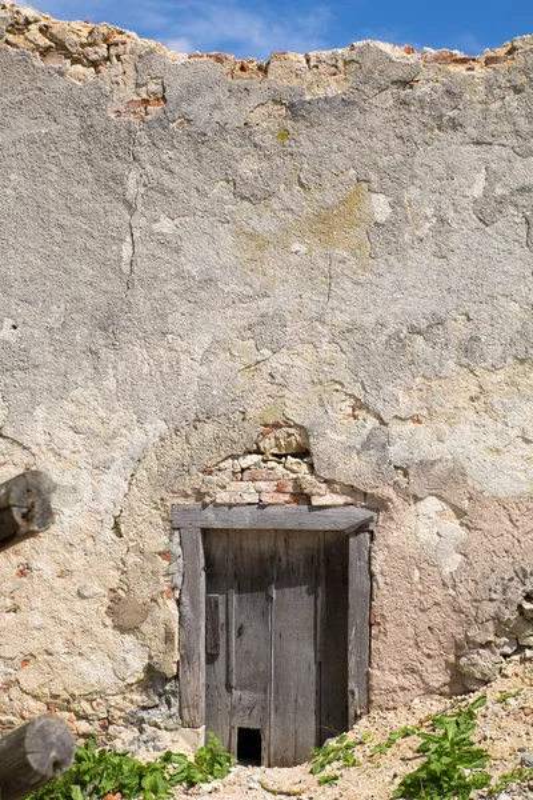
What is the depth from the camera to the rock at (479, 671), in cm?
460.5
